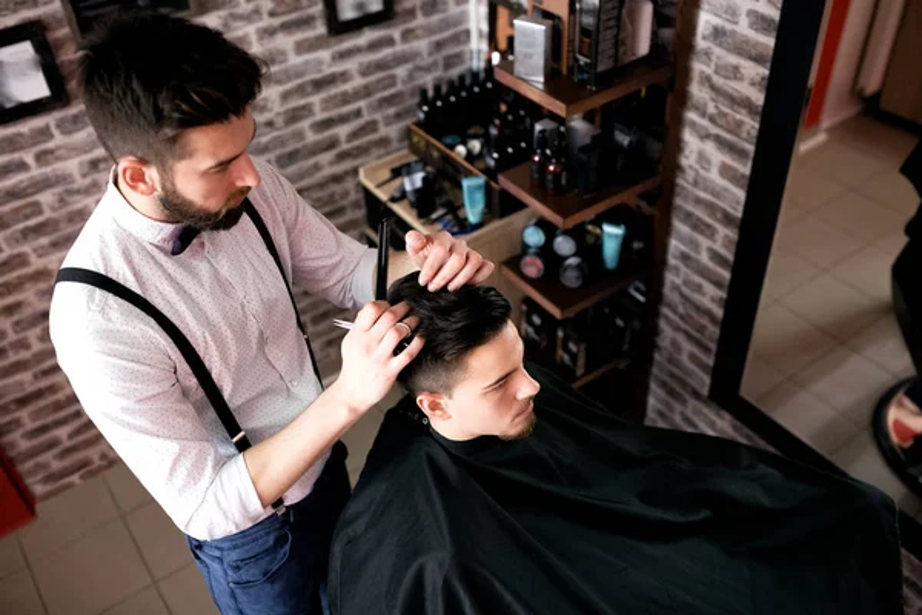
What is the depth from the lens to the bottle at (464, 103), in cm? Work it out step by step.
Edges: (462, 73), (466, 132)
Actual size across the line of sight ~ 23.2 cm
Apparent size = sqrt((466 - 462)**2 + (132 - 73)**2) = 59 px
Focal length ~ 820 px
Depth = focal length * actual size / apparent size = 820 * 23.2 / 59 = 322.4 cm
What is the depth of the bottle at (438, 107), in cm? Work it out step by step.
Edges: (435, 83), (440, 138)
Actual size across the line of sight ~ 22.0 cm
Apparent size = sqrt((440 - 435)**2 + (138 - 83)**2) = 55 px
Depth = focal length * actual size / apparent size = 820 * 22.0 / 55 = 328.0 cm
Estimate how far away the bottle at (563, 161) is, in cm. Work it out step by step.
Edges: (563, 124), (564, 191)
Actual size across the line of sight ~ 22.1 cm
Apparent size = sqrt((564 - 563)**2 + (191 - 124)**2) = 67 px
Depth = focal length * actual size / apparent size = 820 * 22.1 / 67 = 270.5 cm
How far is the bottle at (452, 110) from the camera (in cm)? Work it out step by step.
Edges: (449, 79), (456, 134)
Actual size across the line of sight ~ 21.9 cm
Apparent size = sqrt((456 - 449)**2 + (134 - 79)**2) = 55 px
Depth = focal length * actual size / apparent size = 820 * 21.9 / 55 = 326.5 cm
